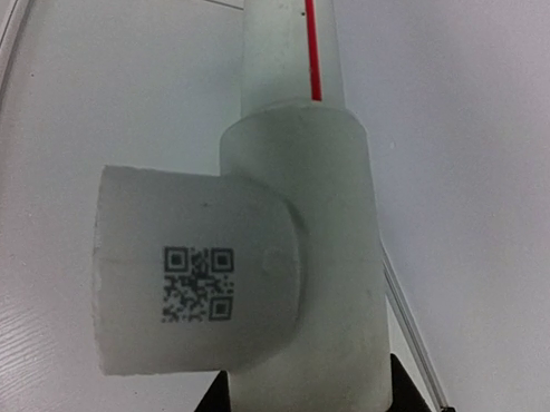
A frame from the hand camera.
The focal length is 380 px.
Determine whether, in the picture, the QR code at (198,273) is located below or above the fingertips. above
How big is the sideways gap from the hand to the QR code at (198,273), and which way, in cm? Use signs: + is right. -1.9
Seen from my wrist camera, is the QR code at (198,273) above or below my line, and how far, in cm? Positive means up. 5.0
